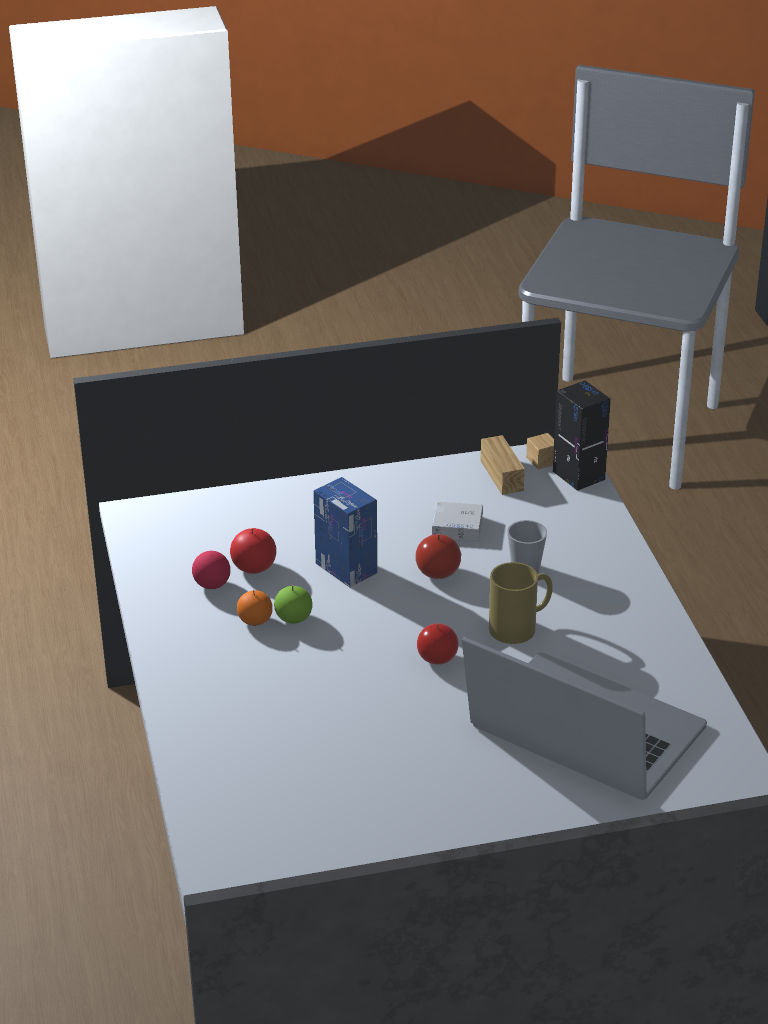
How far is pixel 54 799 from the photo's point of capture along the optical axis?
400.4 centimetres

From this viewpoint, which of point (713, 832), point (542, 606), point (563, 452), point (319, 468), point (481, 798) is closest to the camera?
point (713, 832)

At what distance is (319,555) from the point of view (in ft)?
11.73

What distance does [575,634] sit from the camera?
3.43 m

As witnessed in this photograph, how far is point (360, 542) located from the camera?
3.50 metres

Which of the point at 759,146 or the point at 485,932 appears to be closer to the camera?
the point at 485,932

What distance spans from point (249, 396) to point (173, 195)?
1388mm

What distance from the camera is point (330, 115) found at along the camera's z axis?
6244mm

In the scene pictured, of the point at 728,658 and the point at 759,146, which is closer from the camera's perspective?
the point at 728,658

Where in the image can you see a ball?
[211, 569]

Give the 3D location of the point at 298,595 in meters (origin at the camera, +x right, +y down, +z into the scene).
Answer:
(-0.143, 0.140, 3.429)

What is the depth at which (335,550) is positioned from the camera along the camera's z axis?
3.53 metres

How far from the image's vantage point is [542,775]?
3148mm

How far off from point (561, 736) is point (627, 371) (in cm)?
232.1

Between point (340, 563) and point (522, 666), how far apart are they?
22.36 inches

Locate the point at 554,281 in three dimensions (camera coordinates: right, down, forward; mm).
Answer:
(396, -535, 4745)

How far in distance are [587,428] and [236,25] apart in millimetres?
2930

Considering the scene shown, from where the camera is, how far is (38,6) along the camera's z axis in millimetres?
6408

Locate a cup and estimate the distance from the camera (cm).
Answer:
[527, 542], 350.5 cm
